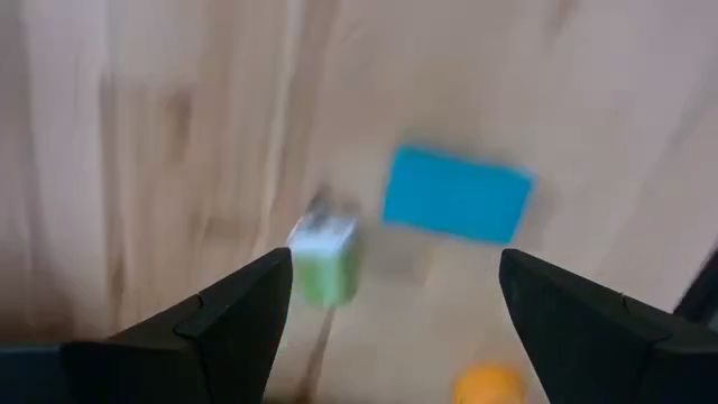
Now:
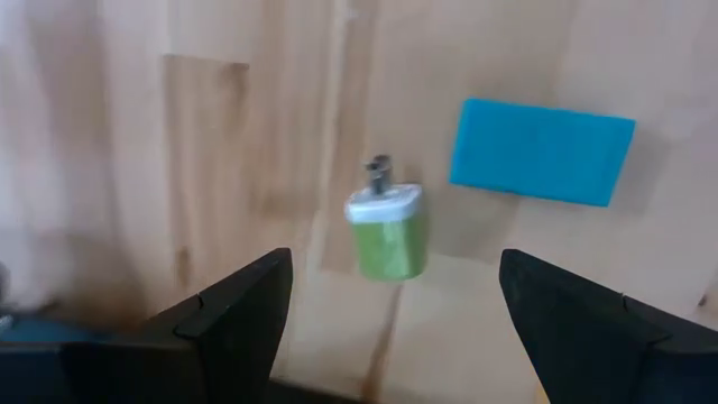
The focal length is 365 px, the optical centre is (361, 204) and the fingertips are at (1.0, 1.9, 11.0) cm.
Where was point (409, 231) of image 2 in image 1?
[346, 261]
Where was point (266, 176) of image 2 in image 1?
[209, 202]
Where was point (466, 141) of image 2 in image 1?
[396, 188]
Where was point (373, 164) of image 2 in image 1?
[314, 198]
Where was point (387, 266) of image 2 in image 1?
[327, 291]
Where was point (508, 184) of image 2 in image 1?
[432, 222]
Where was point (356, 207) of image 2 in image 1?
[300, 236]
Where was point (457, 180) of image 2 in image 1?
[389, 217]
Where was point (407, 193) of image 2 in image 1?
[345, 226]
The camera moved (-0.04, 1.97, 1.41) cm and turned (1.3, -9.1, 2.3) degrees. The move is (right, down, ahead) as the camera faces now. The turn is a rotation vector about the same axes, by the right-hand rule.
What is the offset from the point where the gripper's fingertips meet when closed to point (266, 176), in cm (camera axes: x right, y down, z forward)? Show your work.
Same point in image 1: (209, 202)
Lens distortion: small
With the camera's turn undone = (209, 202) rotated by (-1.3, 9.1, -2.3) degrees = (273, 215)
Disparity in y = 215 - 176 = 39 px
Pixels from centre = 215 - 204 = 11 px
Depth = (focal length * move down - pixels from centre * move ahead) / disparity = (365 * 1.97 - 11 * 1.41) / 39 = (719.05 - 15.51) / 39 = 703.54 / 39 = 18.0 cm
Right of the camera = (x - centre x) * depth / focal length = (266 - 361) * 18.0 / 365 = -4.7 cm
Down from the camera = (y - centre y) * depth / focal length = (176 - 204) * 18.0 / 365 = -1.4 cm
Offset = (right, down, depth) - fingertips = (-4.7, -1.4, 18.0) - (1.0, 1.9, 11.0) = (-5.7, -3.3, 7.0) cm
Would the fingertips close on that exact spot? no
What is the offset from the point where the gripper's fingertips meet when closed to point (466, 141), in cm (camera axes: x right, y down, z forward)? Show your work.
Same point in image 1: (396, 188)
Lens distortion: small
With the camera's turn undone = (396, 188) rotated by (-1.3, 9.1, -2.3) degrees = (455, 193)
Disparity in y = 193 - 141 = 52 px
Pixels from centre = 193 - 204 = -11 px
Depth = (focal length * move down - pixels from centre * move ahead) / disparity = (365 * 1.97 - (-11) * 1.41) / 52 = (719.05 - (-15.51)) / 52 = 734.56 / 52 = 14.1 cm
Right of the camera = (x - centre x) * depth / focal length = (466 - 361) * 14.1 / 365 = 4.1 cm
Down from the camera = (y - centre y) * depth / focal length = (141 - 204) * 14.1 / 365 = -2.4 cm
Offset = (right, down, depth) - fingertips = (4.1, -2.4, 14.1) - (1.0, 1.9, 11.0) = (3.1, -4.3, 3.1) cm
Would the fingertips close on that exact spot? no
